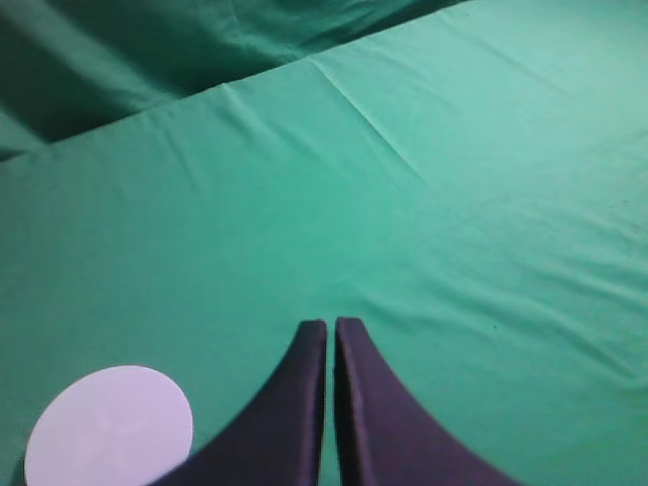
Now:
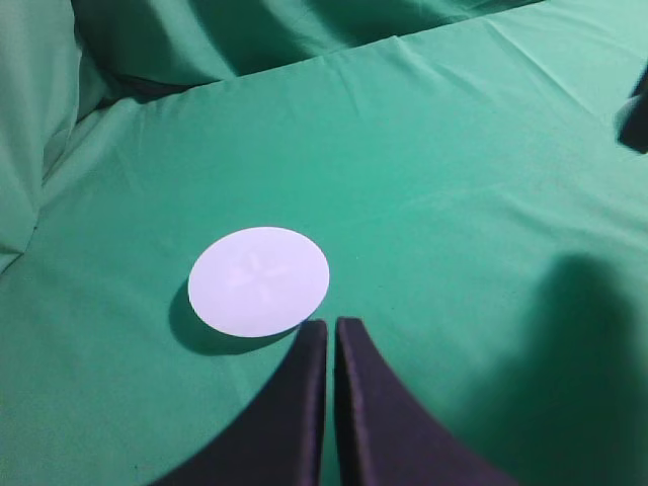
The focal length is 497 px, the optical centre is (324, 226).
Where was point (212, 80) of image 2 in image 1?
[12, 153]
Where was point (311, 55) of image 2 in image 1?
[132, 110]
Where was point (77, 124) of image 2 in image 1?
out of view
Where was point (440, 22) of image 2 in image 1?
[269, 64]
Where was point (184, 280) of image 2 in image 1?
[19, 456]
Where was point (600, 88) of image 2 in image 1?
[426, 146]
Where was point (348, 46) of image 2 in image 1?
[173, 96]
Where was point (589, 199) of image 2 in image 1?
[431, 281]
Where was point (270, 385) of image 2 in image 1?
on the gripper
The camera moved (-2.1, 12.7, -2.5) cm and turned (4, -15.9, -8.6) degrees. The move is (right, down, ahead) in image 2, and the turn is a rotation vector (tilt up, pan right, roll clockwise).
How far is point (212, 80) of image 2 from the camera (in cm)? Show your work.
Match in image 1: (12, 153)
Lens distortion: small
Corrected for the turn = (12, 153) rotated by (-4, 15.9, 8.6) degrees = (191, 164)
Shift in y = 164 - 80 = 84 px
Pixels from centre = 164 - 226 = -62 px
Depth = (focal length · move down - pixels from centre · move ahead) / shift = (497 · 12.7 - (-62) · (-2.5)) / 84 = (6311.9 - 155) / 84 = 6156.9 / 84 = 73.3 cm
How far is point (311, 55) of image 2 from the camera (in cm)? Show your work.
Match in image 1: (132, 110)
Lens distortion: small
Corrected for the turn = (132, 110) rotated by (-4, 15.9, 8.6) degrees = (295, 136)
Shift in y = 136 - 55 = 81 px
Pixels from centre = 136 - 226 = -90 px
Depth = (focal length · move down - pixels from centre · move ahead) / shift = (497 · 12.7 - (-90) · (-2.5)) / 81 = (6311.9 - 225) / 81 = 6086.9 / 81 = 75.1 cm
